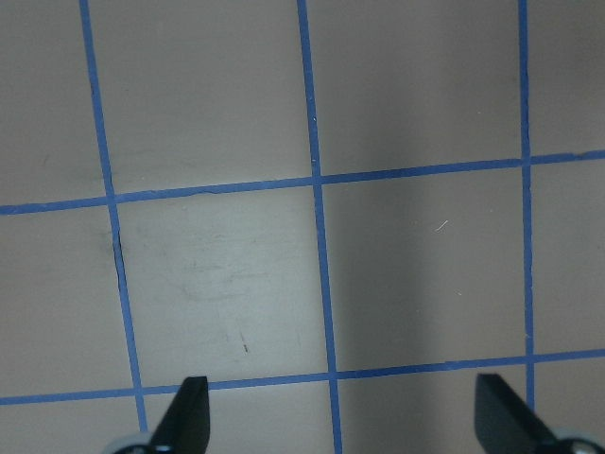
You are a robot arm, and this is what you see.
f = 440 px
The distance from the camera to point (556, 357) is 21.0in.
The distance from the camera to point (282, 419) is 21.5in.
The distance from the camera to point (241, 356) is 21.1in.
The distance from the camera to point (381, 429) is 21.5in.
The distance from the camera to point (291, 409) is 21.4in.
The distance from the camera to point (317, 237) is 20.3in.
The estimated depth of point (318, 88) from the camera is 19.5in.
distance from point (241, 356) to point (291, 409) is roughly 3.6in
